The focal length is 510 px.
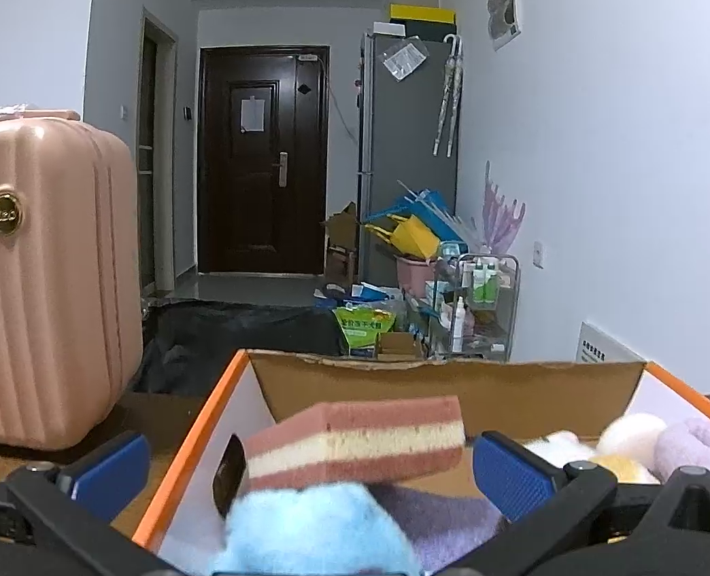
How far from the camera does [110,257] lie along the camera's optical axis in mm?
331

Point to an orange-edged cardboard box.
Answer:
(207,422)

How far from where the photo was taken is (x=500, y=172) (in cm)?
214.0

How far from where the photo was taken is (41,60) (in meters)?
2.103

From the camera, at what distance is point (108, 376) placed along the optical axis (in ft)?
1.086

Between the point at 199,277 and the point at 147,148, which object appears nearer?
the point at 147,148

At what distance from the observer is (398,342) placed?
7.360 feet

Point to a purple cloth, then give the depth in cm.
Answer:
(445, 524), 22.2 cm

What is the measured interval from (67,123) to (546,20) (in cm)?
176.3

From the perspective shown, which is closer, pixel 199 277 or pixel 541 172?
pixel 541 172

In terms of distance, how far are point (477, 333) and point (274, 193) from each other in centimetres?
304.4

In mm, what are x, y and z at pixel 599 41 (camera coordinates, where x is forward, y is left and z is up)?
(1212, -709, 705)

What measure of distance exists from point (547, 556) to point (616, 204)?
134.8 centimetres

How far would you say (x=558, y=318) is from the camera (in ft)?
5.125

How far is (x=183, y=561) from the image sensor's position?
171 millimetres

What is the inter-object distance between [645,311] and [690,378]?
9.09 inches

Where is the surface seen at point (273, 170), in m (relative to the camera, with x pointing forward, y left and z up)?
(4.529, 0.737, 1.082)

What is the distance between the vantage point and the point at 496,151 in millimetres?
2180

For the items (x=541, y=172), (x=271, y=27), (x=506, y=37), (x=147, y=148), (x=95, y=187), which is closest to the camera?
(x=95, y=187)
